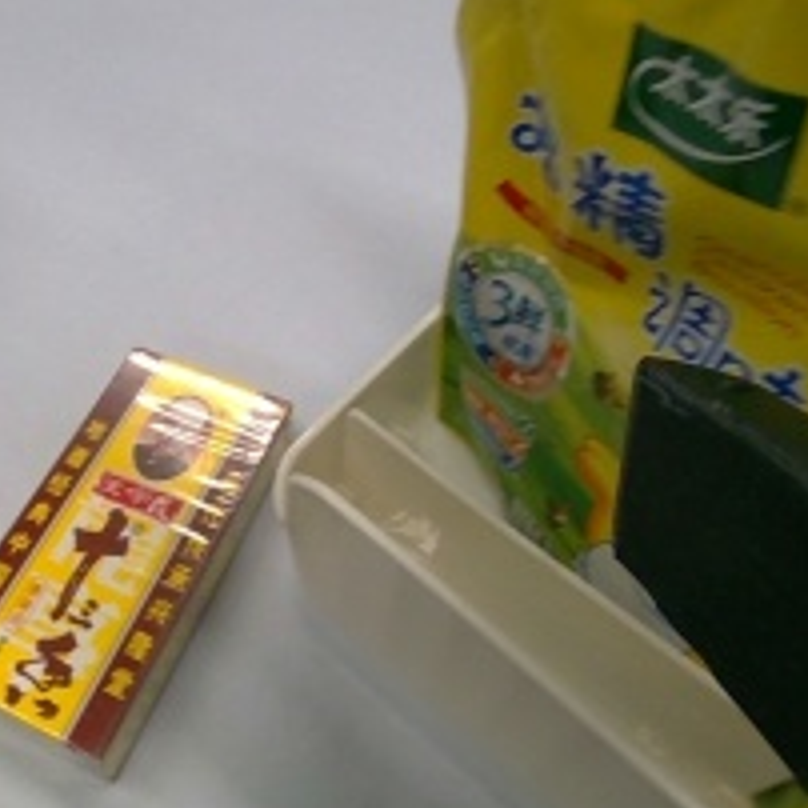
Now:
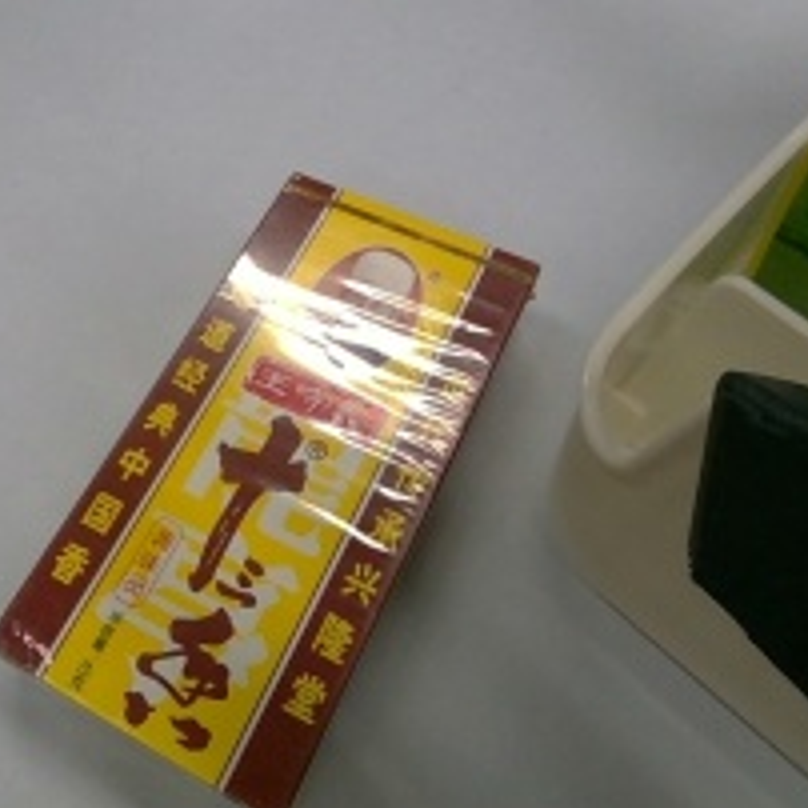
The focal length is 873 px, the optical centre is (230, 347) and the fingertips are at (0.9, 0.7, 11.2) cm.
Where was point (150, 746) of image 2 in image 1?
[21, 717]
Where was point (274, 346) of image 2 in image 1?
[114, 463]
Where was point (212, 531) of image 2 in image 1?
[67, 583]
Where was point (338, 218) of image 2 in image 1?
[161, 376]
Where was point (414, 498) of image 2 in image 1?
[197, 556]
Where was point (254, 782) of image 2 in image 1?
[85, 735]
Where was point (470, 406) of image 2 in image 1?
[238, 498]
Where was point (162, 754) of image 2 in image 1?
[28, 722]
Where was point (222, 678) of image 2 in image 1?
[67, 673]
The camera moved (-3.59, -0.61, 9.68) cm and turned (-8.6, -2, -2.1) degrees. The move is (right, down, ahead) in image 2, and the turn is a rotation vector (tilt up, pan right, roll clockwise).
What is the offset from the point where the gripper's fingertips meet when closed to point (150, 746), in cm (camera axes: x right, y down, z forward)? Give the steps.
Same point in image 1: (21, 717)
Lens distortion: small
With the camera's turn undone = (21, 717) rotated by (8.6, 2, 2.1) degrees = (52, 562)
Disparity in y = 562 - 746 = -184 px
Pixels from centre = 562 - 347 = 215 px
Depth = (focal length * move down - pixels from centre * move ahead) / disparity = (873 * (-0.61) - 215 * 9.68) / (-184) = (-532.53 - 2081.2) / (-184) = -2613.73 / (-184) = 14.2 cm
Right of the camera = (x - centre x) * depth / focal length = (150 - 230) * 14.2 / 873 = -1.3 cm
Down from the camera = (y - centre y) * depth / focal length = (746 - 347) * 14.2 / 873 = 6.5 cm
From the fingertips = (right, down, depth) - fingertips = (-1.3, 6.5, 14.2) - (0.9, 0.7, 11.2) = (-2.2, 5.8, 3.0) cm
Between the fingers? no
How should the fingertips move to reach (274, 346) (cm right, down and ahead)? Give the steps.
Same point in image 1: (114, 463)
Lens distortion: small
With the camera's turn undone = (114, 463) rotated by (8.6, 2, 2.1) degrees = (144, 327)
Disparity in x = 144 - 274 = -130 px
Pixels from centre = 144 - 230 = -86 px
Depth = (focal length * move right - pixels from centre * move ahead) / disparity = (873 * (-3.59) - (-86) * 9.68) / (-130) = (-3134.07 - (-832.48)) / (-130) = -2301.59 / (-130) = 17.7 cm
Right of the camera = (x - centre x) * depth / focal length = (274 - 230) * 17.7 / 873 = 0.9 cm
Down from the camera = (y - centre y) * depth / focal length = (346 - 347) * 17.7 / 873 = 0.0 cm
From the fingertips = (right, down, depth) - fingertips = (0.9, 0.0, 17.7) - (0.9, 0.7, 11.2) = (0.0, -0.7, 6.5) cm
Between the fingers? no
